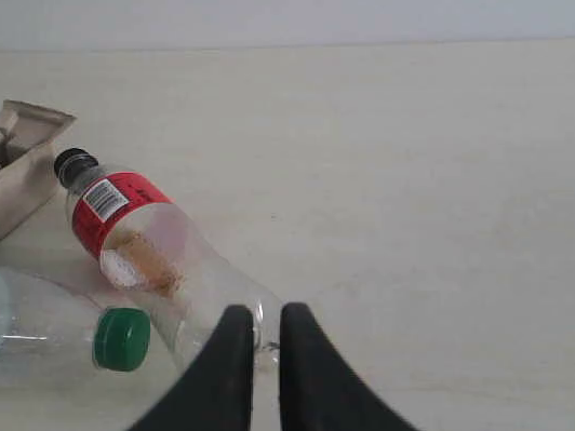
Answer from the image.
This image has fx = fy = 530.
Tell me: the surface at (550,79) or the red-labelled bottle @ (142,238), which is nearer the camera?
The red-labelled bottle @ (142,238), it seems.
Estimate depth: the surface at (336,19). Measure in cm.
The camera is 62 cm from the surface at (336,19).
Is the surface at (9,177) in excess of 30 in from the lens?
No
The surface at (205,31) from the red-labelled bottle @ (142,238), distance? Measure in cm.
Looks like 40 cm.
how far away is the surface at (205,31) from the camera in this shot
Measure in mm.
Depth: 643 mm.
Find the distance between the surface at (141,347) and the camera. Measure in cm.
Around 28 cm.
